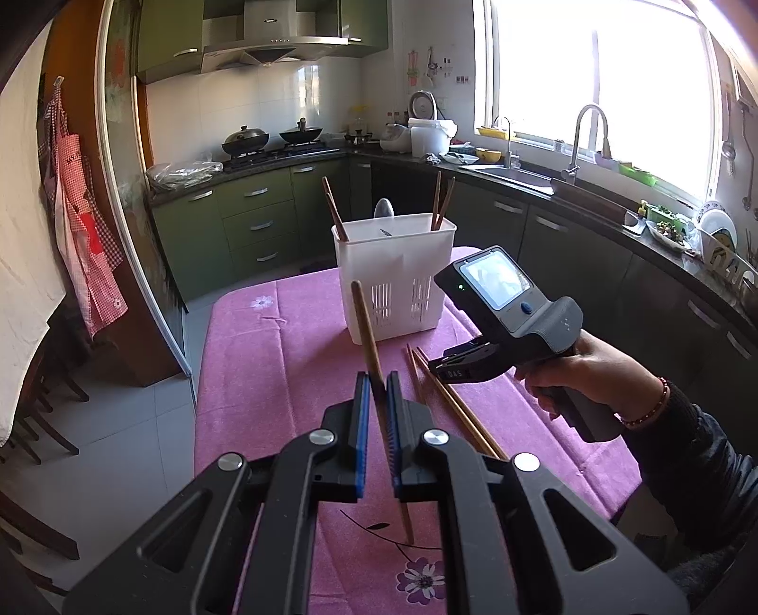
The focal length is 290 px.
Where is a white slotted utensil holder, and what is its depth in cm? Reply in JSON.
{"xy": [394, 278], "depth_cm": 34.8}
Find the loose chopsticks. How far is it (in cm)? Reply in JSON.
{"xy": [450, 401], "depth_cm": 32.0}
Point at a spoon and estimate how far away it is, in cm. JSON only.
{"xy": [383, 208], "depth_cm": 35.8}
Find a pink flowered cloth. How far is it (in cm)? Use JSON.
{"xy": [284, 379], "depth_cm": 35.6}
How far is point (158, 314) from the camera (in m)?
1.01
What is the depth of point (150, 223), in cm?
123.2
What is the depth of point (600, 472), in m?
0.22
